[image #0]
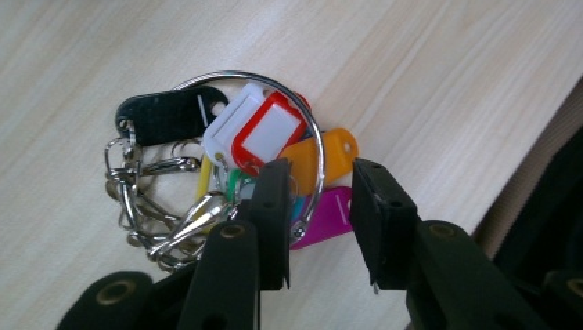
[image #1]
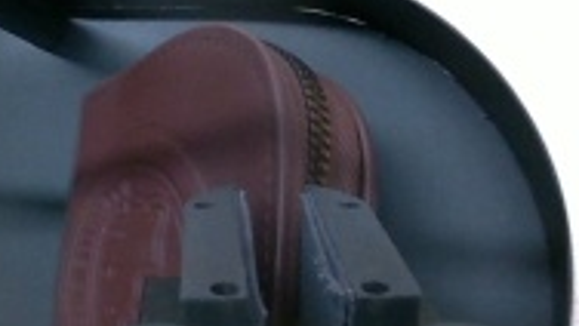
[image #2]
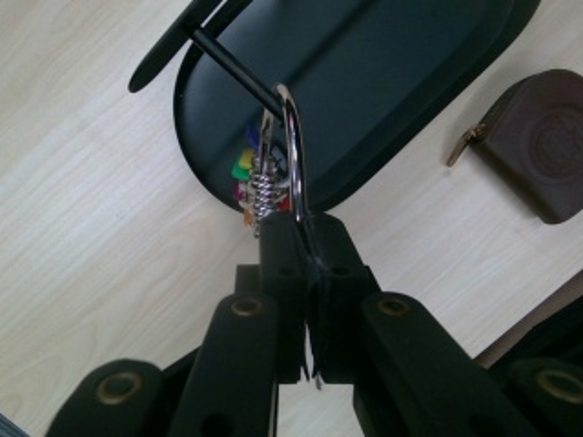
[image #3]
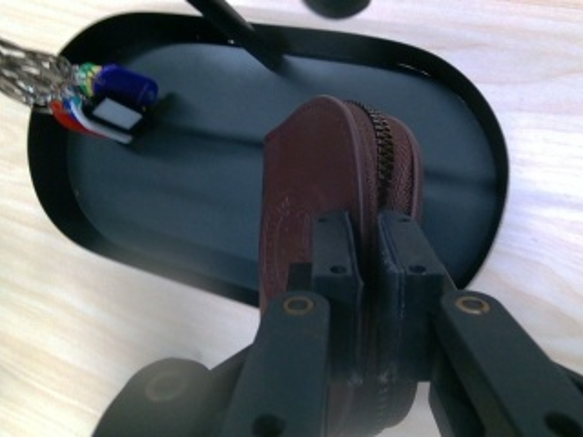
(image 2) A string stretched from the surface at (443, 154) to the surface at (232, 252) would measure 18.6cm.
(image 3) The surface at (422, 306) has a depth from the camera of 7.5cm.
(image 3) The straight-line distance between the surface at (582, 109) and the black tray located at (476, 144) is 5.4cm.
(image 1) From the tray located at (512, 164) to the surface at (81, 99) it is 11.8cm.
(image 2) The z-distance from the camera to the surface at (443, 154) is 32.5cm.
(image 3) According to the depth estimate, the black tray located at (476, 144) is 20.5cm from the camera.
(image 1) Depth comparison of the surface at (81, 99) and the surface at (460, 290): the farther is the surface at (81, 99).
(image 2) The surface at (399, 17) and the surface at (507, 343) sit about 34.3cm from each other.
